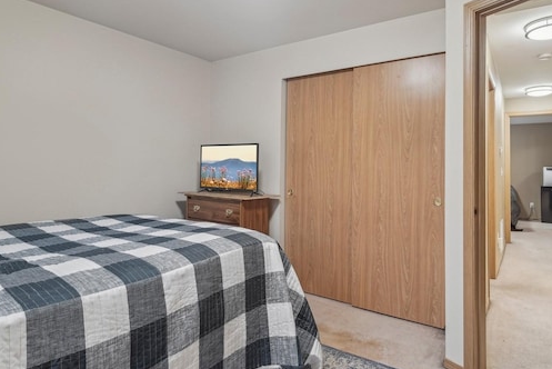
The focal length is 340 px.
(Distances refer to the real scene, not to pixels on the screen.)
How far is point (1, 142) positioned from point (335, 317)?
8.84 ft

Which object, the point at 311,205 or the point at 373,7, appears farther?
the point at 311,205

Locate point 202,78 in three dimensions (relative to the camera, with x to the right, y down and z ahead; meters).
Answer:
(-0.79, -1.15, 3.76)

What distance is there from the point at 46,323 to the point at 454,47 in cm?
219

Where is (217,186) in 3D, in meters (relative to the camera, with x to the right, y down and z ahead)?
(-0.56, 0.01, 3.36)

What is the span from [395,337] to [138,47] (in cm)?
319

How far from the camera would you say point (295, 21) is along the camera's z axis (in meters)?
2.74

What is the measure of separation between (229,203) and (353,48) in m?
1.72

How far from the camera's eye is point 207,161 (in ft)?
11.3

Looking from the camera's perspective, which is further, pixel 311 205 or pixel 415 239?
pixel 311 205

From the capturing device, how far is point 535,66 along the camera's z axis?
373cm

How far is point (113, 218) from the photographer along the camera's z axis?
2308 millimetres

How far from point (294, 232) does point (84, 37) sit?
2.41m

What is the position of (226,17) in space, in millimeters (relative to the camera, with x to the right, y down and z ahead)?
(-385, -1302, 2681)

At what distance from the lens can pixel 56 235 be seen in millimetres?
1803

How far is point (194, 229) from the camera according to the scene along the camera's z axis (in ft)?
6.11

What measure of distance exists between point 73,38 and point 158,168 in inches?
49.1

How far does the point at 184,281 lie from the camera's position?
131 cm

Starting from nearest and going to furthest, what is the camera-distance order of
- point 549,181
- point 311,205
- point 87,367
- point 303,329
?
point 87,367 < point 303,329 < point 311,205 < point 549,181

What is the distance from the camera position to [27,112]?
2.52m

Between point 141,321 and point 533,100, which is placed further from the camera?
point 533,100

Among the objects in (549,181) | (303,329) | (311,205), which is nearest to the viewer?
(303,329)

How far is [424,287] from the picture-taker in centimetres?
253
